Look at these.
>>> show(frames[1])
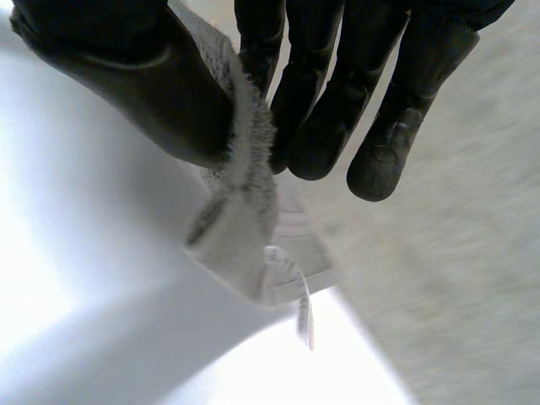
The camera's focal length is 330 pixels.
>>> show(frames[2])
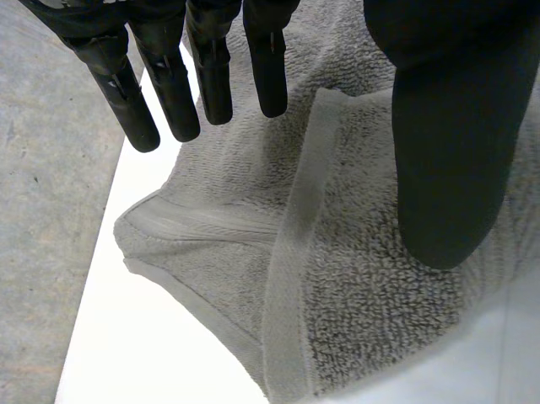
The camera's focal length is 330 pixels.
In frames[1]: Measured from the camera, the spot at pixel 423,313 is 58.7 cm away.
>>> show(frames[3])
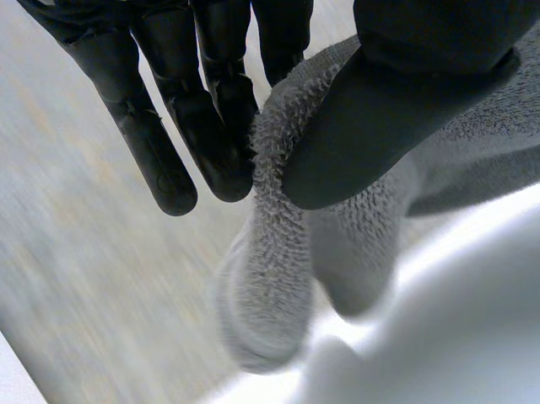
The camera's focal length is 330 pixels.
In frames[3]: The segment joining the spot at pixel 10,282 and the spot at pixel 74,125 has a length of 28.9 cm.
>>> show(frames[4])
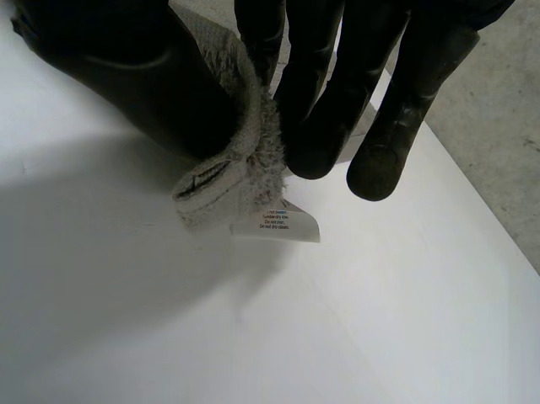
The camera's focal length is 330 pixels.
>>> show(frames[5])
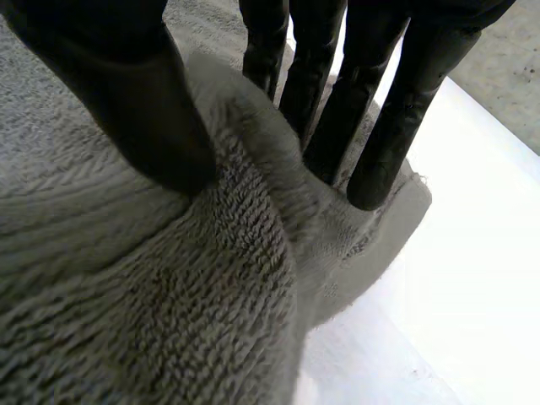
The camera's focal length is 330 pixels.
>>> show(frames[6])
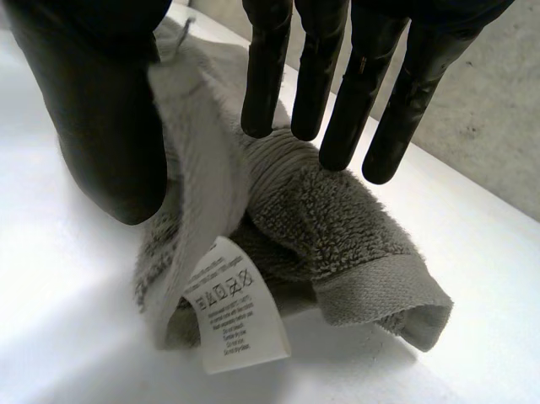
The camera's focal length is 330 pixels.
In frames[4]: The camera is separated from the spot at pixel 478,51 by 55.3 cm.
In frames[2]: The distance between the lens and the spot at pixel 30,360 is 47.5 cm.
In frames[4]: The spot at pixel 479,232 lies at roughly 47.7 cm from the camera.
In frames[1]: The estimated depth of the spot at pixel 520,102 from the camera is 50.0 cm.
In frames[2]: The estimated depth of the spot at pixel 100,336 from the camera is 41.7 cm.
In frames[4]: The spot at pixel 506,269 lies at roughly 46.5 cm from the camera.
